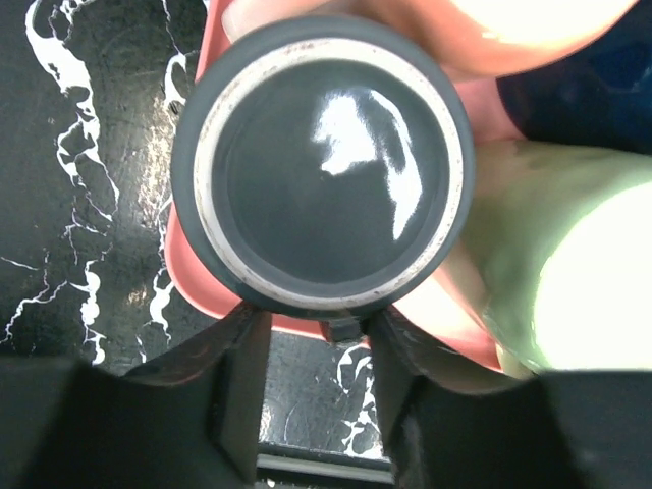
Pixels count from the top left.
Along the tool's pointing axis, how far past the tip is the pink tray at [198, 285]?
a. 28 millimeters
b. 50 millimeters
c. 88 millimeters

a

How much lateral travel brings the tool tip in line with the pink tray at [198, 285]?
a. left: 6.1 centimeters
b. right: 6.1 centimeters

a

